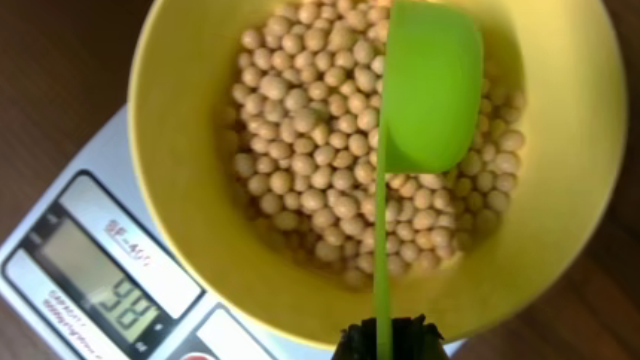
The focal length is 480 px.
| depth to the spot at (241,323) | 17.6cm |
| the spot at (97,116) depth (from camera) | 21.9cm |
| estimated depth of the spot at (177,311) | 18.2cm |
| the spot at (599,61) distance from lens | 11.1cm |
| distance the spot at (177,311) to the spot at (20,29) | 14.8cm |
